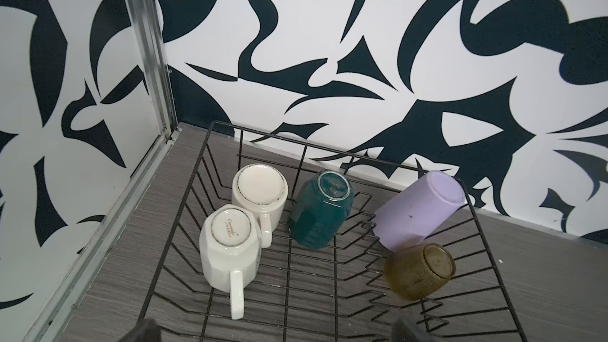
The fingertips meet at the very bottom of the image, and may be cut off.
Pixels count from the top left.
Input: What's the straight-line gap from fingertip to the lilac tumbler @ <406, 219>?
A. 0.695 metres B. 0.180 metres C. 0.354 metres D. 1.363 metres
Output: C.
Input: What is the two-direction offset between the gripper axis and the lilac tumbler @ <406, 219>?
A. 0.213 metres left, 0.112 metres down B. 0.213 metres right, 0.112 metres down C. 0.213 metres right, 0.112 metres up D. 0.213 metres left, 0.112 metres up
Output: B.
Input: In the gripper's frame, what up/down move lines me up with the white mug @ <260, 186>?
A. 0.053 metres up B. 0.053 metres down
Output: B.
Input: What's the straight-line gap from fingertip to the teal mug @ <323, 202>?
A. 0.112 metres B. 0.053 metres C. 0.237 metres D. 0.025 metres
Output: C.
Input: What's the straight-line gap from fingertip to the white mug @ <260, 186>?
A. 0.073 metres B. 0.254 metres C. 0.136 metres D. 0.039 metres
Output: B.
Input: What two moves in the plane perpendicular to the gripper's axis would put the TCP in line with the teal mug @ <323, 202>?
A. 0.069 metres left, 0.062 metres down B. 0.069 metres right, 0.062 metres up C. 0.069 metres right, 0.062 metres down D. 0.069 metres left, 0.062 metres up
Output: C.
